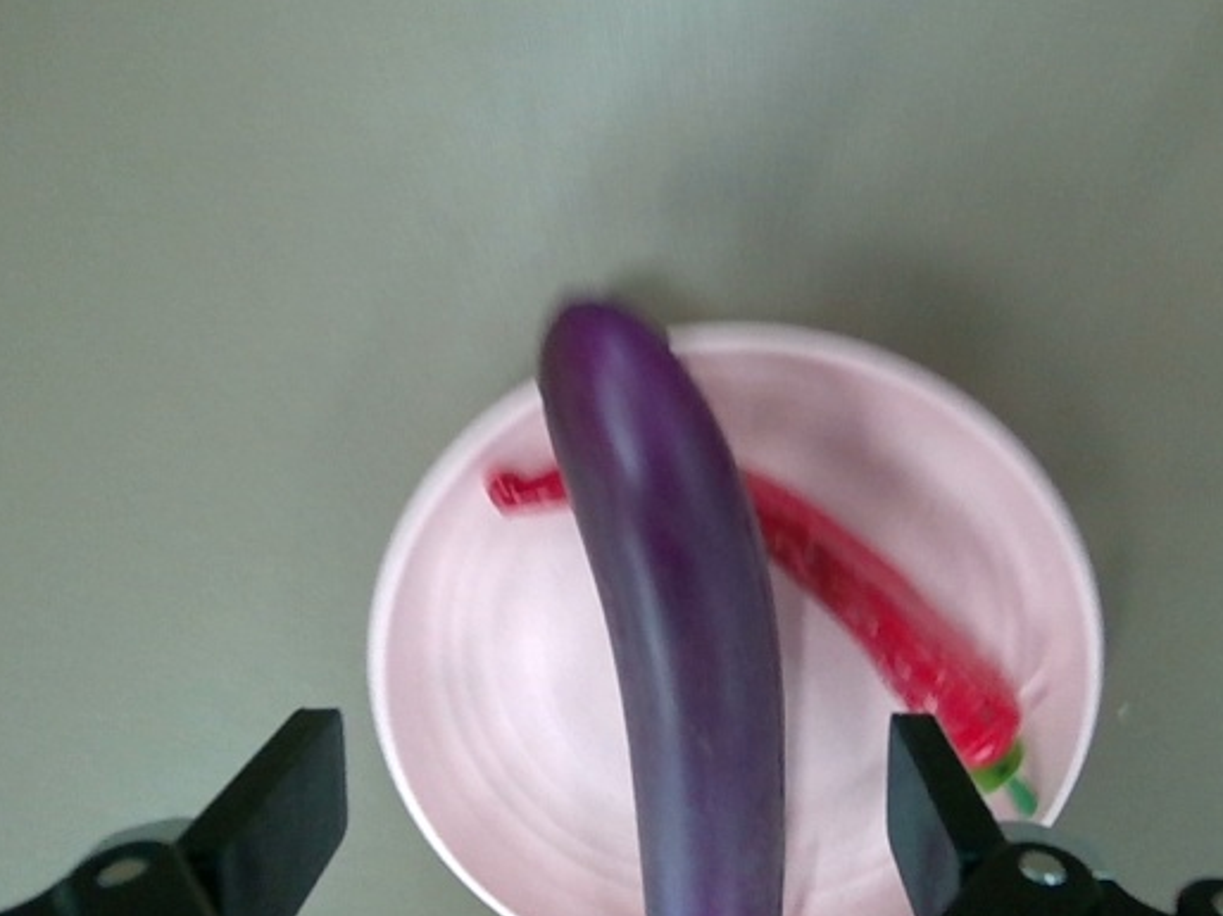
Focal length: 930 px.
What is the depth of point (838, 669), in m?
0.270
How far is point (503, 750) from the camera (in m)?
0.276
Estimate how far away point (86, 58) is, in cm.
24.4
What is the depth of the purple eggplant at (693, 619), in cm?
22.1
